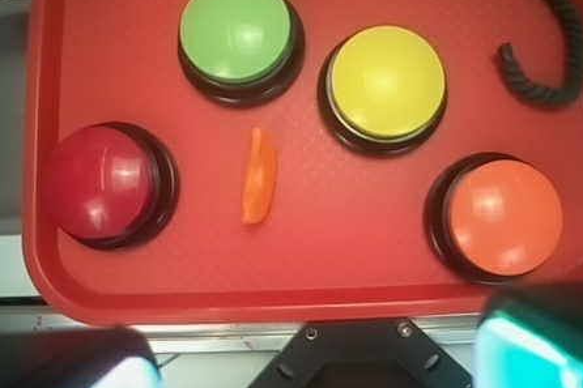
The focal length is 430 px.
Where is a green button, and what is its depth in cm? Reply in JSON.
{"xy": [235, 21], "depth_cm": 27.8}
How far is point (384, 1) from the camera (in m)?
0.313
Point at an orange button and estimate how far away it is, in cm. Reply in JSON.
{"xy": [506, 212], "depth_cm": 26.4}
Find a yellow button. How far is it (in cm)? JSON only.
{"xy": [387, 73], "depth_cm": 27.6}
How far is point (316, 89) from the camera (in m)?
0.307
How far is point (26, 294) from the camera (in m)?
0.302
